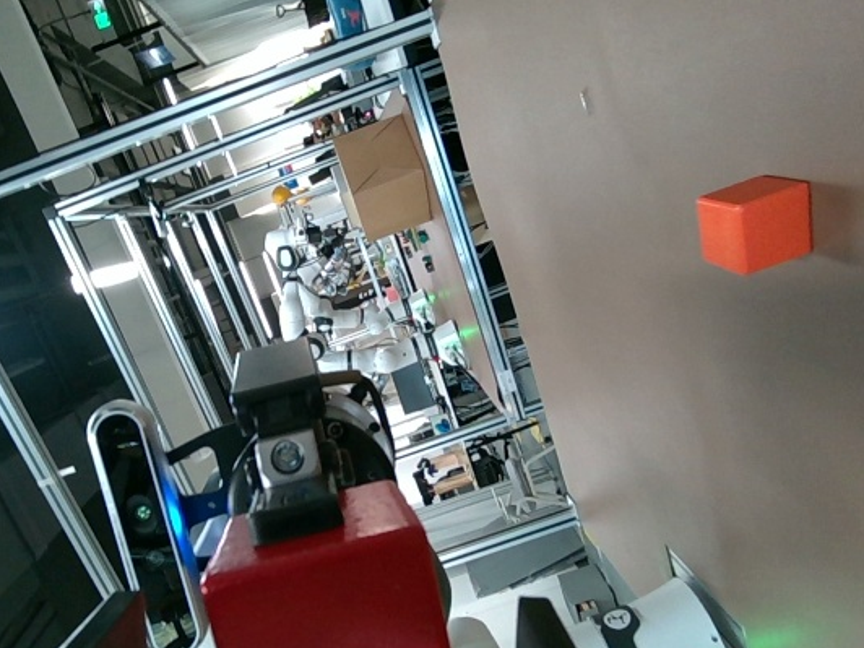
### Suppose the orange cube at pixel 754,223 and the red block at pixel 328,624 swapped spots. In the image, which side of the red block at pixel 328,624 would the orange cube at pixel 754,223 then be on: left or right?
left

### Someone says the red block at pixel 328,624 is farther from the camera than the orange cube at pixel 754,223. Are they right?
no

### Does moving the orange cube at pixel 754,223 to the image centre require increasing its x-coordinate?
no

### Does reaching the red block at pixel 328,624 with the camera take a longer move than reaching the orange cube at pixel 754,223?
no

